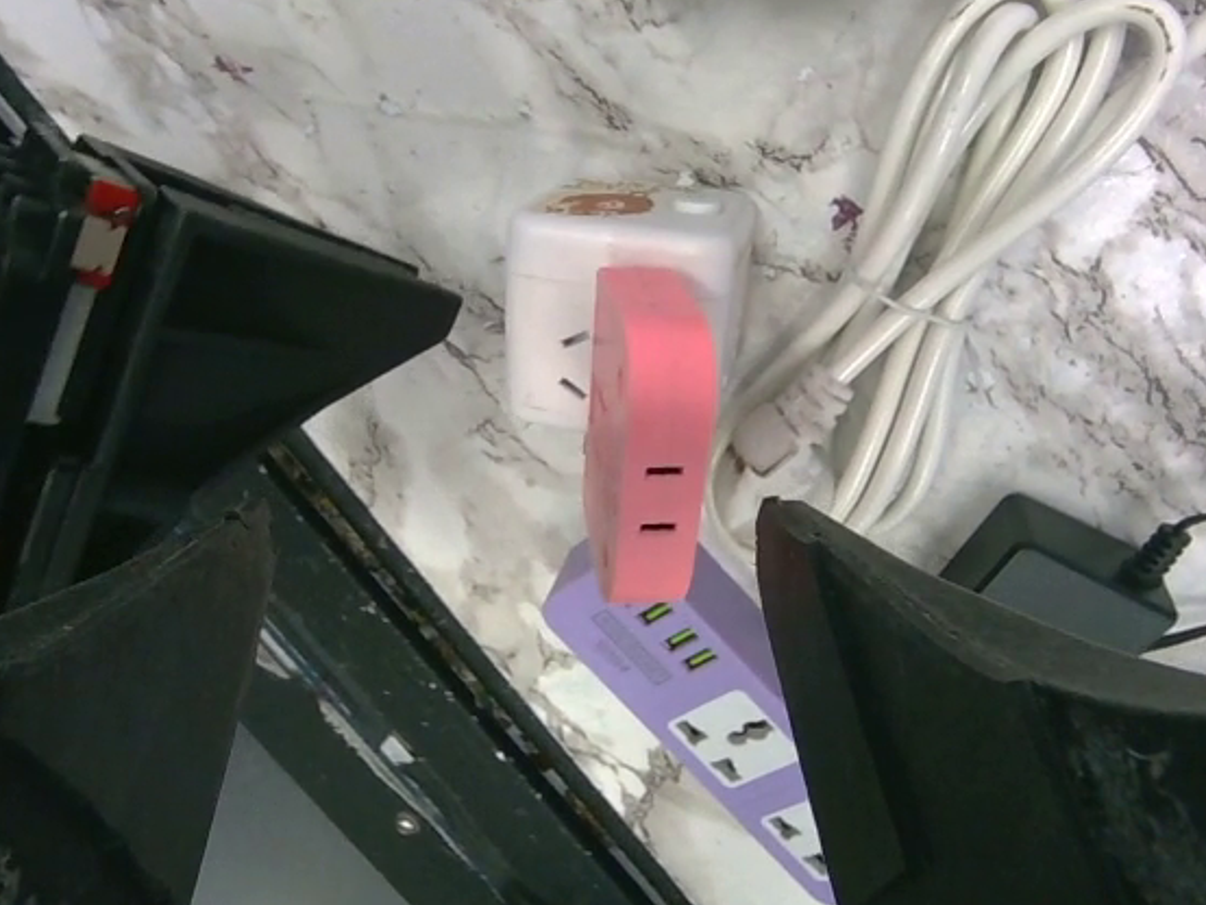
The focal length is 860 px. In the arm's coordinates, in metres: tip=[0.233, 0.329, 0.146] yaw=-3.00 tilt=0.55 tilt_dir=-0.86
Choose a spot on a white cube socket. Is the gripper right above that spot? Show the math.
White cube socket: at (593, 227)
Going straight down, the gripper lands at: (593, 417)
Gap right in the image ≈ -0.008 m
Gap up in the image ≈ 0.035 m
Image right, in the arm's axes = (cos(yaw), sin(yaw)) = (cos(-3.00), sin(-3.00)) = (-0.990, -0.141)
Image up, in the arm's axes = (-sin(yaw), cos(yaw)) = (0.141, -0.990)
Move = gap right · image right + gap up · image up = -0.008 · (-0.990, -0.141) + 0.035 · (0.141, -0.990) = (0.013, -0.034) m
Goal = tip + move = (0.233, 0.329) + (0.013, -0.034) = (0.246, 0.295) m
Length of the move = √(0.013² + (-0.034)²) = 0.036 m
Lined up (within 0.02 m)? 0.036 ≥ 0.02, so no
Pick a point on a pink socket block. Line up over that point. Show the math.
Pink socket block: at (656, 379)
Going straight down, the gripper lands at: (593, 417)
Gap right in the image ≈ 0.019 m
Gap up in the image ≈ 0.020 m
Image right, in the arm's axes = (cos(yaw), sin(yaw)) = (cos(-3.00), sin(-3.00)) = (-0.990, -0.141)
Image up, in the arm's axes = (-sin(yaw), cos(yaw)) = (0.141, -0.990)
Move = gap right · image right + gap up · image up = 0.019 · (-0.990, -0.141) + 0.020 · (0.141, -0.990) = (-0.016, -0.022) m
Goal = tip + move = (0.233, 0.329) + (-0.016, -0.022) = (0.217, 0.307) m
Length of the move = √((-0.016)² + (-0.022)²) = 0.027 m
Lined up before the move (within 0.02 m)? 0.027 ≥ 0.02, so no
